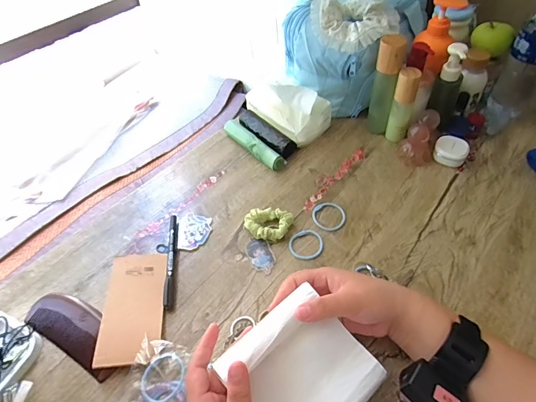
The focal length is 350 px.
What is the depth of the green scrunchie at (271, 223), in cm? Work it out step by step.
Opposite edges: (243, 224), (293, 223)
Physical size across the line of sight ≈ 7.4 cm
Size in the image = √((293 - 243)² + (224 - 223)²) = 50 px
Distance = focal length × physical size / size in the image = 350 × 7.4 / 50 = 51.8 cm
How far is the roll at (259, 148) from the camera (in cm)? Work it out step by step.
Opposite edges: (226, 122), (282, 168)
Physical size across the line of sight ≈ 13.1 cm
Size in the image = √((282 - 226)² + (168 - 122)²) = 72 px
Distance = focal length × physical size / size in the image = 350 × 13.1 / 72 = 63.7 cm
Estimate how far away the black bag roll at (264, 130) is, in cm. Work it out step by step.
Opposite edges: (239, 111), (293, 154)
Physical size across the line of sight ≈ 12.6 cm
Size in the image = √((293 - 239)² + (154 - 111)²) = 69 px
Distance = focal length × physical size / size in the image = 350 × 12.6 / 69 = 63.9 cm
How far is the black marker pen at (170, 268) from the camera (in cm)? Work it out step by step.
Opposite edges: (175, 214), (168, 311)
Physical size across the line of sight ≈ 13.5 cm
Size in the image = √((175 - 168)² + (311 - 214)²) = 97 px
Distance = focal length × physical size / size in the image = 350 × 13.5 / 97 = 48.7 cm
